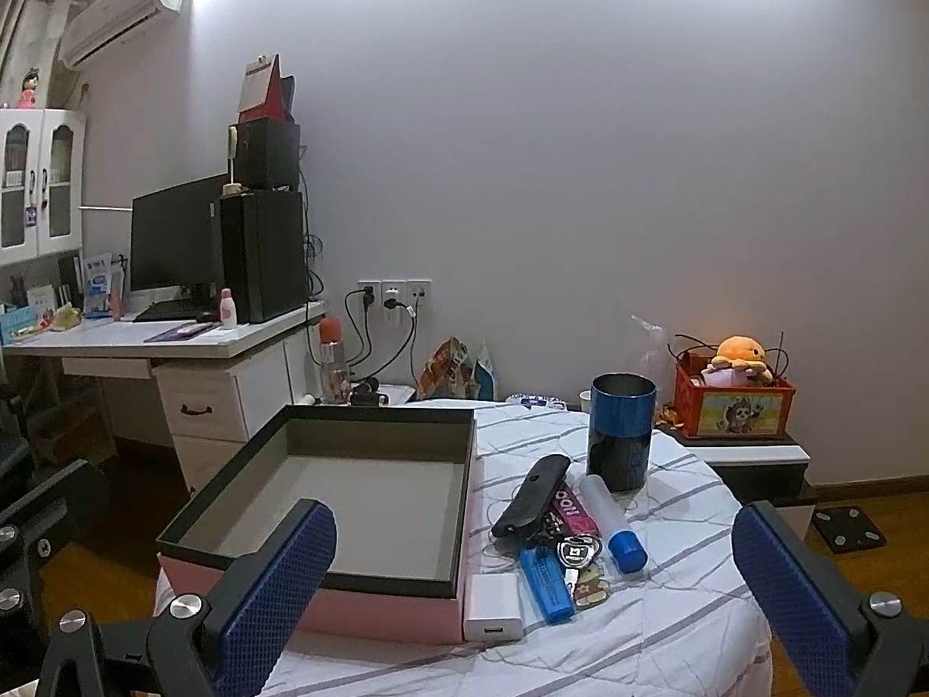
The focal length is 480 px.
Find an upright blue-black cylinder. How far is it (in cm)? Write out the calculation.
Location: (621, 429)
Edge pixels: (588, 430), (650, 435)
Size in the image = sqrt((650 - 588)^2 + (435 - 430)^2) = 62 px
True size ≈ 6.2 cm
Depth = focal length * true size / size in the image = 480 * 6.2 / 62 = 48.0 cm
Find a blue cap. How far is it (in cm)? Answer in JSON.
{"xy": [627, 553], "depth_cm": 35.0}
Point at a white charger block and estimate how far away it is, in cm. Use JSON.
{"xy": [494, 606], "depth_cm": 29.5}
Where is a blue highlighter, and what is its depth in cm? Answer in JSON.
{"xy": [546, 583], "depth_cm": 32.7}
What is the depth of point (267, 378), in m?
1.136
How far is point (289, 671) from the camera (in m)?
0.232
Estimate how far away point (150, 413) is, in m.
1.696
